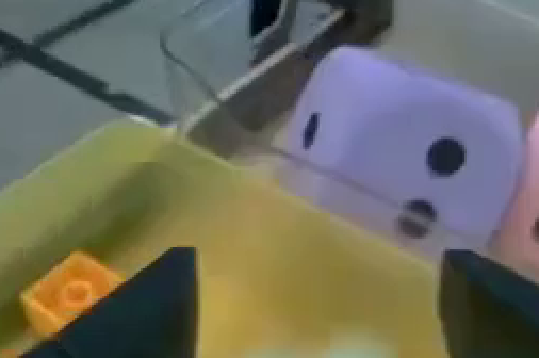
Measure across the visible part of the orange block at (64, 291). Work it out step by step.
Physical span ≈ 3.6 cm
Edge pixels: (28, 320), (101, 264)
Apparent span = √((101 - 28)² + (320 - 264)²) = 92 px
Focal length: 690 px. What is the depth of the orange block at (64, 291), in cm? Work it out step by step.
Distance = focal length · physical span / apparent span = 690 · 3.6 / 92 = 27.0 cm
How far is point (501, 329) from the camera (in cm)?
8.4
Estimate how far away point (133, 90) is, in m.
1.84
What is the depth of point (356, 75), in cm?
27.6
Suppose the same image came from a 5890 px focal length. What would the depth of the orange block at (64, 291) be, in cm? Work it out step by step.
Distance = focal length · physical span / apparent span = 5890 · 3.6 / 92 = 230.5 cm
